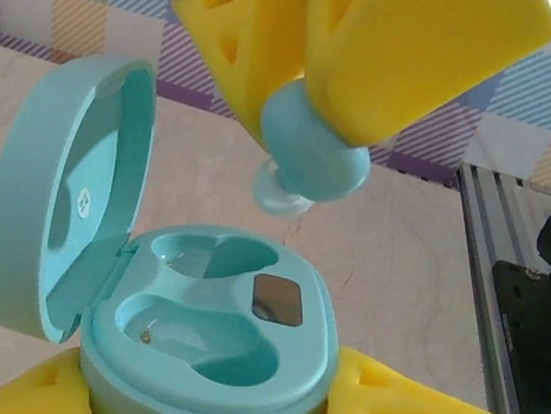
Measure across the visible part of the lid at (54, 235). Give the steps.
True span: about 4.1 cm
Edges: (29, 333), (101, 57)
Apparent span = sqrt((101 - 29)^2 + (333 - 57)^2) = 285 px
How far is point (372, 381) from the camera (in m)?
0.08
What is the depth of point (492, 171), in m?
0.72
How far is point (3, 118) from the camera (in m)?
0.61
